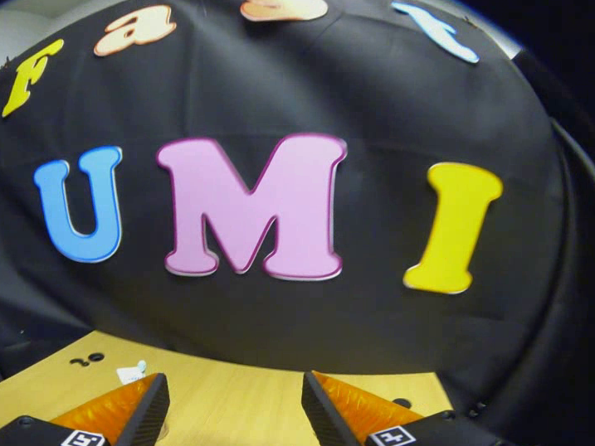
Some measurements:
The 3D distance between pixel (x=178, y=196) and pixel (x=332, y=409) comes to 49 cm.
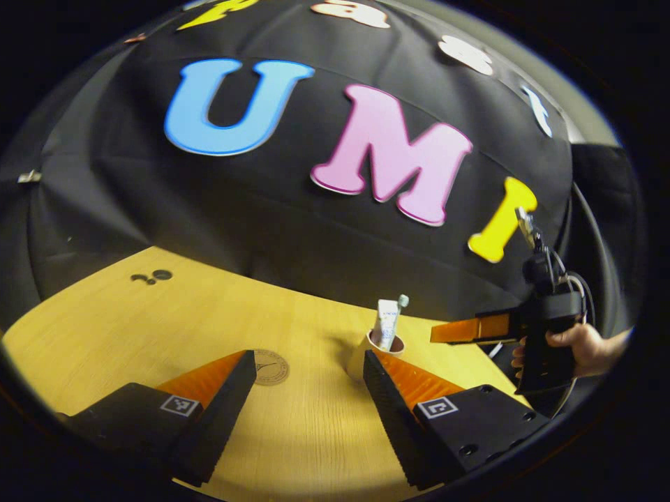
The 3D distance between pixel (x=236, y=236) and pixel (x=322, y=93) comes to 44 cm.
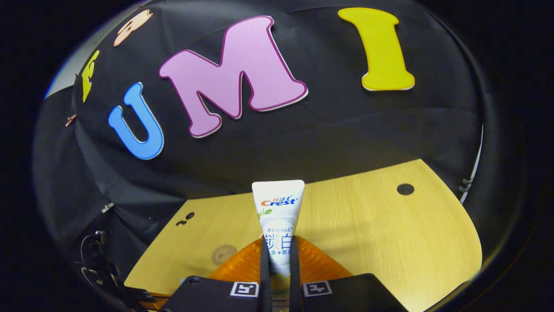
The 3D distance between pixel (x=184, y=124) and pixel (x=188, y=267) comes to 51 cm.
